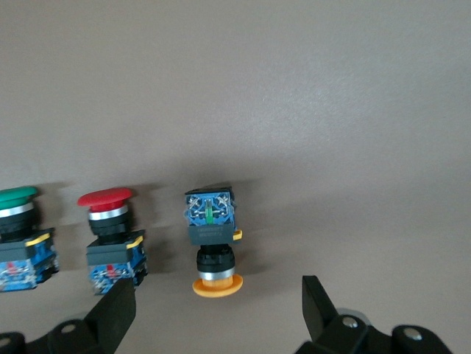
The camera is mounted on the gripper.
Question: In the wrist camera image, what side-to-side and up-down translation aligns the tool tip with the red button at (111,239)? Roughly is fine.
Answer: 3 in to the left and 0 in up, then it's aligned.

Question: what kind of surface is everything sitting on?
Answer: it's all on a plain, smooth greyish surface.

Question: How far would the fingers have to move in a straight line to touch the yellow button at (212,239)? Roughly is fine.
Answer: Something like 2 in.

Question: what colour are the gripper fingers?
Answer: black

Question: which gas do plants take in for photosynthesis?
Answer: carbon dioxide

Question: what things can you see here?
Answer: three push buttons and a black gripper

